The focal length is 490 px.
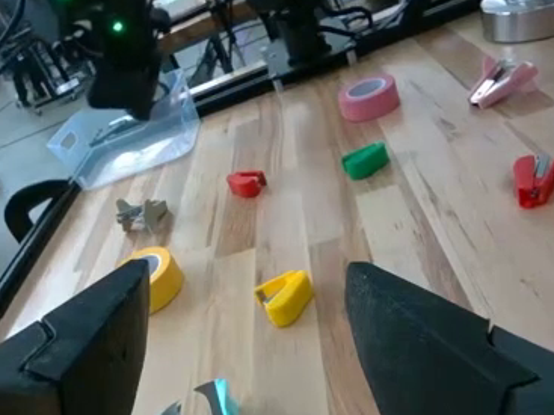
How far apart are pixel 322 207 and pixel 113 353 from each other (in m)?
0.36

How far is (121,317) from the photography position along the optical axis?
7.8cm

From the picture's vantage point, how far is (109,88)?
496 mm

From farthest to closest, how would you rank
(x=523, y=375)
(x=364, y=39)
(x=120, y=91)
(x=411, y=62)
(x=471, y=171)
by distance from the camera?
(x=364, y=39), (x=411, y=62), (x=120, y=91), (x=471, y=171), (x=523, y=375)

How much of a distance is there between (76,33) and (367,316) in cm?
46.6

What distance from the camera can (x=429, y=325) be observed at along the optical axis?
3.12 inches

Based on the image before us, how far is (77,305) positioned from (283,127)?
541mm

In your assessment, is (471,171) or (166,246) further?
(166,246)

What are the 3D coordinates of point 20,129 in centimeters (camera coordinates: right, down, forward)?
(-265.4, -81.6, 474.1)

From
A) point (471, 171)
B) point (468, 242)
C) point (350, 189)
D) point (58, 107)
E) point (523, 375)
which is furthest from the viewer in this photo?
point (58, 107)

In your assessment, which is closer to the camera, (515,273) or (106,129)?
(515,273)

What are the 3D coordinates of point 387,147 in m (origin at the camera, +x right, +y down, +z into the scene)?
(0.101, -0.057, 0.478)

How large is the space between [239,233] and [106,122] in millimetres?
352

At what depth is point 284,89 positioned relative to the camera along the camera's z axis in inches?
28.27

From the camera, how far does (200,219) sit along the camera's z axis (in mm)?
488

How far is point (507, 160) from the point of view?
39.7 centimetres

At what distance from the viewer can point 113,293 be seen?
0.08m

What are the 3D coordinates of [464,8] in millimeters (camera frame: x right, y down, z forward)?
(247, -267, 691)

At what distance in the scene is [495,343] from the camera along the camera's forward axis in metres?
0.07

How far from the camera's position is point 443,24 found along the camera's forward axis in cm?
69.8

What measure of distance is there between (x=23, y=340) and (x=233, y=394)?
0.25 metres

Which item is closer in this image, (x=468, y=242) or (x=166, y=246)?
(x=468, y=242)

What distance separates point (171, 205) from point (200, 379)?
0.26 m
